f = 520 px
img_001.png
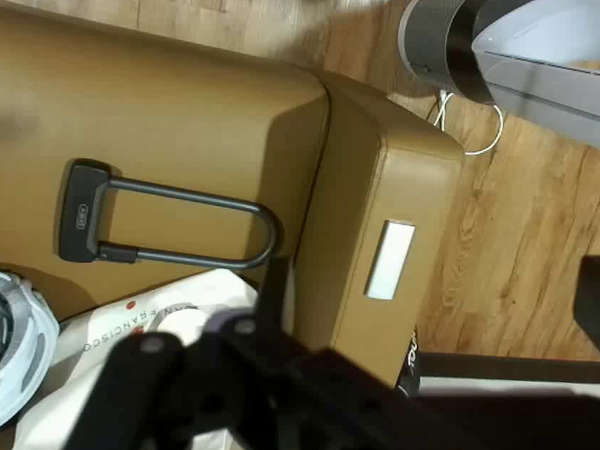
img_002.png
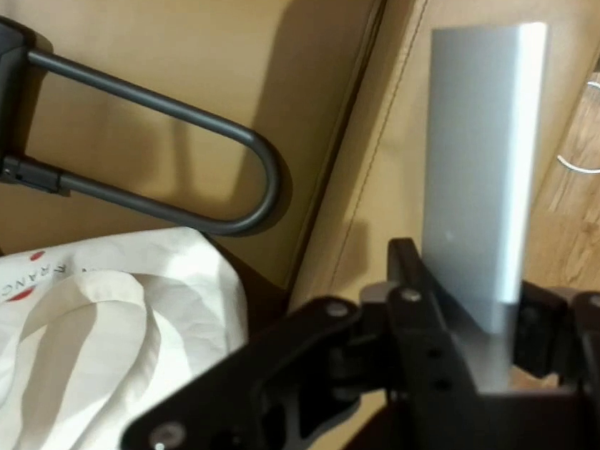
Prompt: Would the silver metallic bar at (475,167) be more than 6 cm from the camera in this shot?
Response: Yes

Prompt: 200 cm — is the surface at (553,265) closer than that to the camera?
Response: Yes

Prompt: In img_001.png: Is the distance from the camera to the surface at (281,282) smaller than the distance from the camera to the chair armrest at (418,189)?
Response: Yes

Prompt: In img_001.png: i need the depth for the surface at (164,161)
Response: 72.5 cm

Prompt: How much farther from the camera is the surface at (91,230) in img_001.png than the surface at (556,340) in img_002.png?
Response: 61.1 cm

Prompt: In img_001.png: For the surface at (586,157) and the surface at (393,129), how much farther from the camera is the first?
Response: 80.7 cm

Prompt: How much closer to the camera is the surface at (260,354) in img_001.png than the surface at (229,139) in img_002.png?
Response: 39.9 cm

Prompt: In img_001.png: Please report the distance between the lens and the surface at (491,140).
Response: 130.2 cm

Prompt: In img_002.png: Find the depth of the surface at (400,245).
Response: 16.1 cm

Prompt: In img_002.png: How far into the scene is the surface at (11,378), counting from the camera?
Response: 38.9 cm

